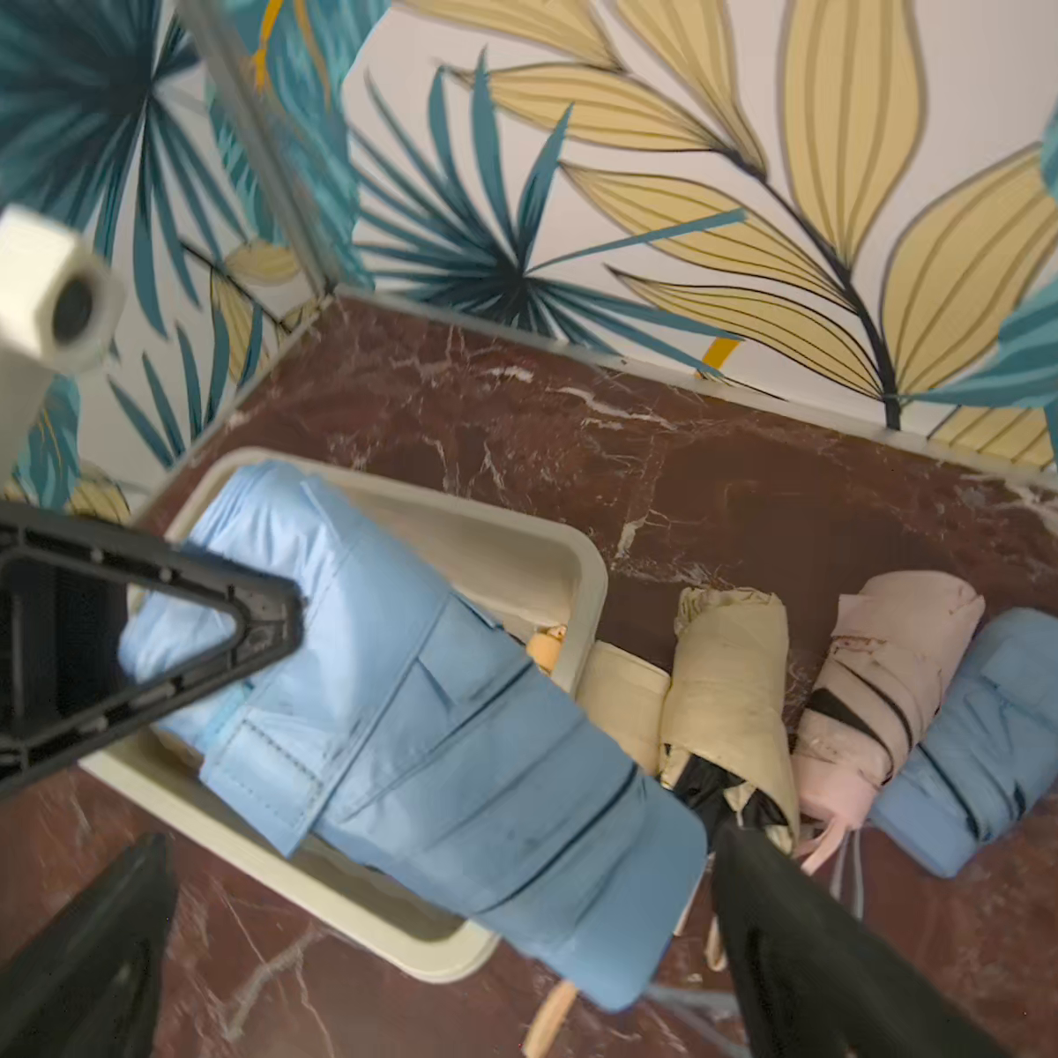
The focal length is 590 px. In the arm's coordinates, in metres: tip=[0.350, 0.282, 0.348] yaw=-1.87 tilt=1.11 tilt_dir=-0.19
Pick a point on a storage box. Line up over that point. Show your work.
Storage box: at (524, 563)
Going straight down, the gripper lands at: (505, 908)
Offset right in the picture ≈ 0.001 m
Offset up in the picture ≈ 0.187 m
Picture right, in the arm's axes = (cos(yaw), sin(yaw)) = (cos(-1.87), sin(-1.87)) = (-0.295, -0.956)
Picture up, in the arm's axes = (-sin(yaw), cos(yaw)) = (0.956, -0.295)
Move = offset right × picture right + offset up × picture up = 0.001 × (-0.295, -0.956) + 0.187 × (0.956, -0.295) = (0.178, -0.056) m
Goal = tip + move = (0.350, 0.282) + (0.178, -0.056) = (0.528, 0.226) m
Distance to move = √(0.178² + (-0.056)²) = 0.187 m
Lined up already (within 0.02 m)? 0.187 ≥ 0.02, so no
